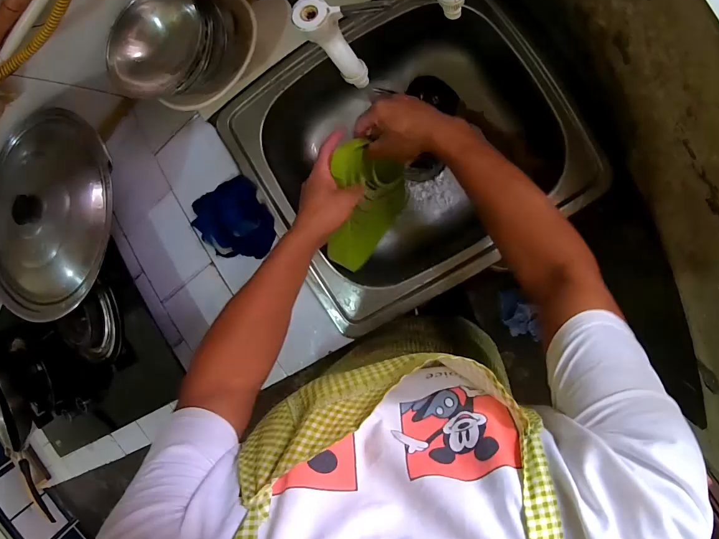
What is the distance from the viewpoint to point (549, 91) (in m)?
0.460

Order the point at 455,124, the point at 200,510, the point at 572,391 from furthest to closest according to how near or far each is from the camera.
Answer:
the point at 455,124 > the point at 572,391 > the point at 200,510

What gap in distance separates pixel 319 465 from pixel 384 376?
3.24 inches

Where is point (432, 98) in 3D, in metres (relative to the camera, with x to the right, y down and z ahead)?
(0.114, -0.271, 0.556)

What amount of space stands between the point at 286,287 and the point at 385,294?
0.200 m

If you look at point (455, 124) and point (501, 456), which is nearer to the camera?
point (501, 456)

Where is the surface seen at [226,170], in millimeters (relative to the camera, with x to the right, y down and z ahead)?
(-211, -156, 568)

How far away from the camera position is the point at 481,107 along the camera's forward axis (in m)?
0.615

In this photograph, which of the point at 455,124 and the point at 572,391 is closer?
the point at 572,391

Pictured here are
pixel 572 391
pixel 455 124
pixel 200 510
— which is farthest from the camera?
pixel 455 124

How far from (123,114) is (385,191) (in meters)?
0.524

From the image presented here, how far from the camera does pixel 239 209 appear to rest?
0.565 meters

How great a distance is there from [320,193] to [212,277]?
298 millimetres

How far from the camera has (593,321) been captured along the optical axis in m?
0.242

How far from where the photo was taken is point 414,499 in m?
0.193

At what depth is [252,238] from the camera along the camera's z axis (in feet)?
1.835

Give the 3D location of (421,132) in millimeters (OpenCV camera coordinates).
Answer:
(64, -143, 378)

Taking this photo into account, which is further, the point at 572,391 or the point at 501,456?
the point at 572,391

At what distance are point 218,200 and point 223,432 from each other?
15.63 inches

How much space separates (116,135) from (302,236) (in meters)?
0.512

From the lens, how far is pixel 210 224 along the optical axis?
565 mm

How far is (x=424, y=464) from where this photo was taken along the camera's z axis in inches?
8.24

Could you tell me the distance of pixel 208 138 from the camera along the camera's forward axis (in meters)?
0.570
